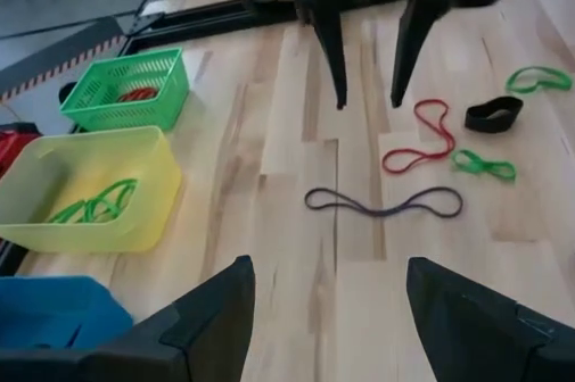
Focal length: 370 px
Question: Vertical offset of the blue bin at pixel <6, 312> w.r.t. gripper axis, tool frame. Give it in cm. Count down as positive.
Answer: +16.9

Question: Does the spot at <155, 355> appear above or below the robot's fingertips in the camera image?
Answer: Below

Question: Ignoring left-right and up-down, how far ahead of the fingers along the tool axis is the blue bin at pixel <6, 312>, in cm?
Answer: 21.2

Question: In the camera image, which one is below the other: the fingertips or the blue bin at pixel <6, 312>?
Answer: The blue bin at pixel <6, 312>

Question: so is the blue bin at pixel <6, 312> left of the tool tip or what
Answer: Yes

